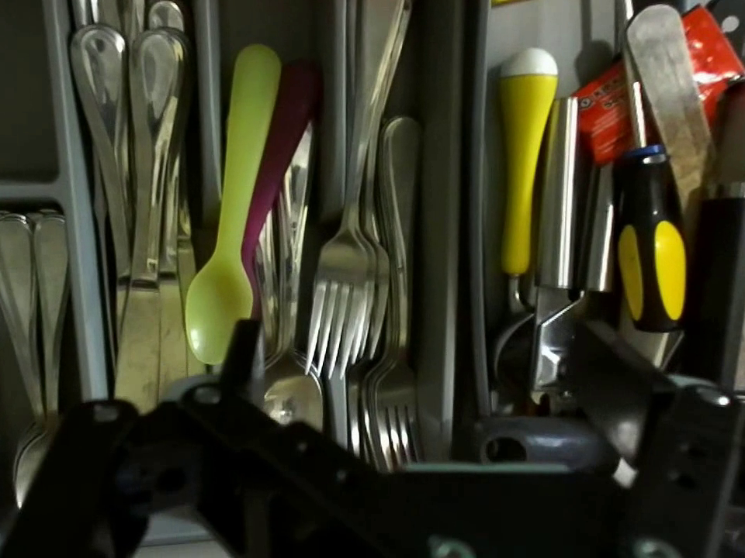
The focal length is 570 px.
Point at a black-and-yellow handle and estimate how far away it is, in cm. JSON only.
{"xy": [649, 219], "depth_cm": 28.5}
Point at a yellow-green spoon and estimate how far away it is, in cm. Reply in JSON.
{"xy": [221, 295], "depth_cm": 28.5}
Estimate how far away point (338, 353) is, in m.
0.30
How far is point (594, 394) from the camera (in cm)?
14.6
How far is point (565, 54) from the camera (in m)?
0.30
